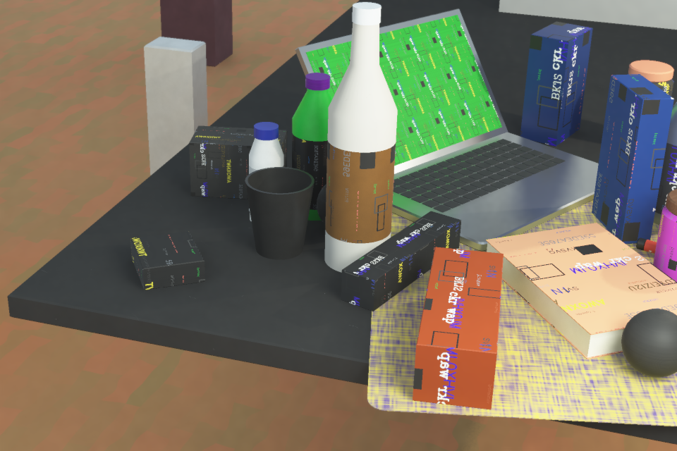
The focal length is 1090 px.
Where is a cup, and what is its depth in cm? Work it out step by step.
Position in the image: (279, 210)
Edge pixels: (279, 167), (279, 259)
Apparent span = 259 - 167 = 92 px
True span ≈ 11.2 cm
Distance = focal length · true span / apparent span = 1090 · 11.2 / 92 = 132.7 cm
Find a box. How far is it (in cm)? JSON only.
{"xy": [631, 156], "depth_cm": 129.4}
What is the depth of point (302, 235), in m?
1.279
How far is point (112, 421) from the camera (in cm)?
204.2
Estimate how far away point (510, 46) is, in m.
2.101
